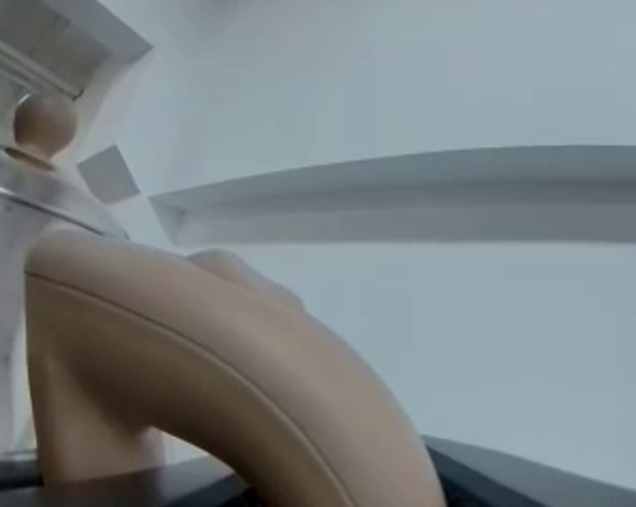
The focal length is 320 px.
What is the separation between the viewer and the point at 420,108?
0.700 meters

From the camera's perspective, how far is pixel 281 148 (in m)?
0.885

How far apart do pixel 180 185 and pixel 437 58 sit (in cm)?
88.4

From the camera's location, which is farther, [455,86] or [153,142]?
[153,142]

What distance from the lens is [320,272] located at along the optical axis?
90.1cm

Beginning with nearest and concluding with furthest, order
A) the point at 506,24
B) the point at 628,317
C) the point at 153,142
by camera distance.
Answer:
1. the point at 628,317
2. the point at 506,24
3. the point at 153,142

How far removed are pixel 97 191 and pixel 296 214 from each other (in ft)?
3.260

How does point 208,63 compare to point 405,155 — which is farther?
point 208,63

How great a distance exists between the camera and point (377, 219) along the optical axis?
84.9cm

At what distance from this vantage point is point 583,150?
50.4cm

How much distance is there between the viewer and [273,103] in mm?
970

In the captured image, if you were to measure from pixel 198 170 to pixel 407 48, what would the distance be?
2.434 feet

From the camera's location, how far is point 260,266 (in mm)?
1019

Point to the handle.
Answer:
(283,441)

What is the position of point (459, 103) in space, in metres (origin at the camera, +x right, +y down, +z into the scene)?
(0.306, -0.343, 0.652)

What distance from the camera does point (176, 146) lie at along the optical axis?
1193 mm

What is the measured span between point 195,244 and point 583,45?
52.51 inches

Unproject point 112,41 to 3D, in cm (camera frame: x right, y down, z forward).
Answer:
(-94.0, -94.5, 124.1)
